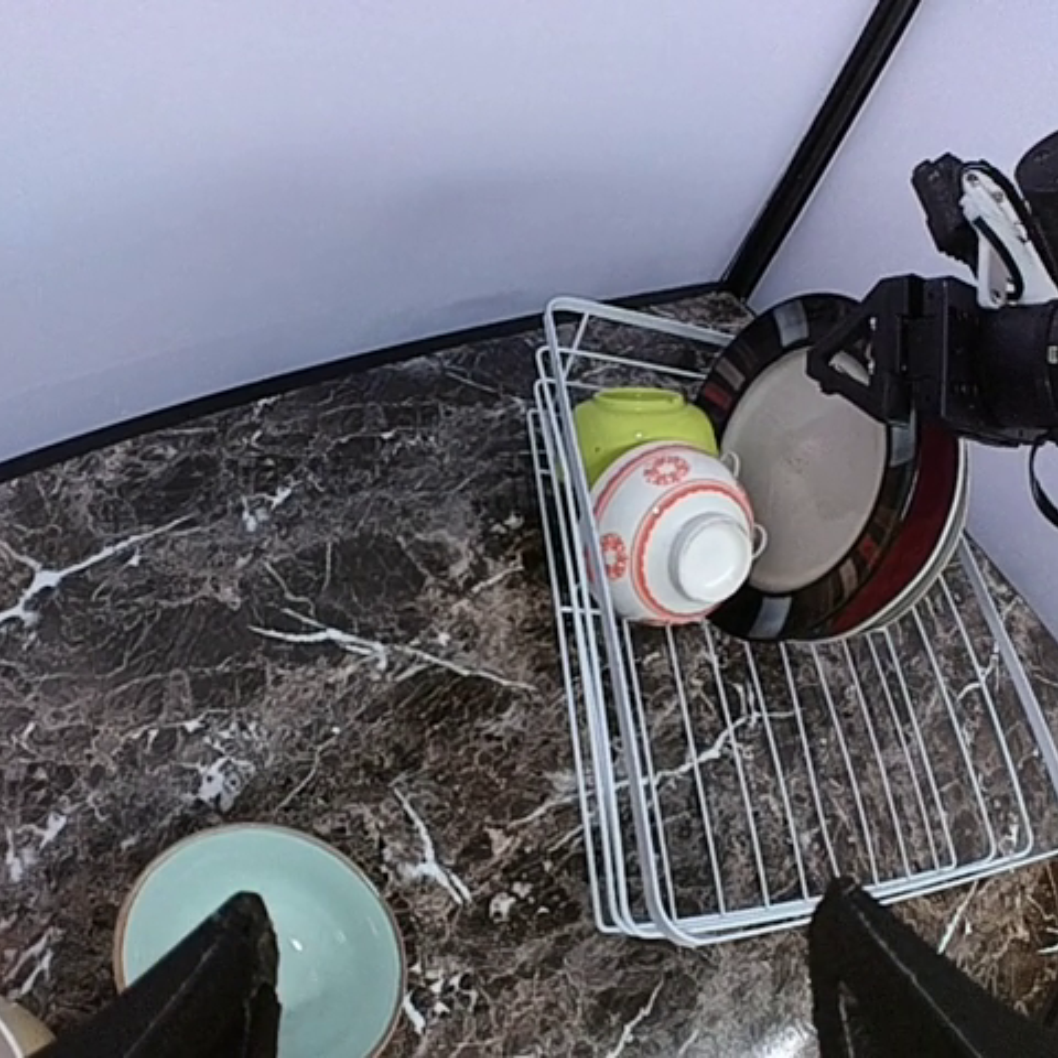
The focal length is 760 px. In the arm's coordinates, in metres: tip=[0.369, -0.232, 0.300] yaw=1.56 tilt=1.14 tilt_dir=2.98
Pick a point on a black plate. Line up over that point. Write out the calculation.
Black plate: pixel (754, 616)
Spot straight below the gripper: (366, 1014)
Error right in the image ~ 0.211 m
Error up in the image ~ 0.231 m
Image right, in the arm's axes = (cos(yaw), sin(yaw)) = (cos(1.56), sin(1.56)) = (0.011, 1.000)
Image up, in the arm's axes = (-sin(yaw), cos(yaw)) = (-1.000, 0.011)
Move = error right * image right + error up * image up = 0.211 * (0.011, 1.000) + 0.231 * (-1.000, 0.011) = (-0.229, 0.214) m
Goal = tip + move = (0.369, -0.232) + (-0.229, 0.214) = (0.140, -0.018) m
Distance to move = sqrt((-0.229)**2 + 0.214**2) = 0.313 m
Lined up before the move (within 0.02 m)? 0.313 >= 0.02, so no
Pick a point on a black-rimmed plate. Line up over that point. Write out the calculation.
Black-rimmed plate: pixel (827, 474)
Spot straight below the gripper: (366, 1014)
Error right in the image ~ 0.227 m
Error up in the image ~ 0.282 m
Image right, in the arm's axes = (cos(yaw), sin(yaw)) = (cos(1.56), sin(1.56)) = (0.011, 1.000)
Image up, in the arm's axes = (-sin(yaw), cos(yaw)) = (-1.000, 0.011)
Move = error right * image right + error up * image up = 0.227 * (0.011, 1.000) + 0.282 * (-1.000, 0.011) = (-0.280, 0.230) m
Goal = tip + move = (0.369, -0.232) + (-0.280, 0.230) = (0.089, -0.002) m
Distance to move = sqrt((-0.280)**2 + 0.230**2) = 0.362 m
Lined up before the move (within 0.02 m)? 0.362 >= 0.02, so no
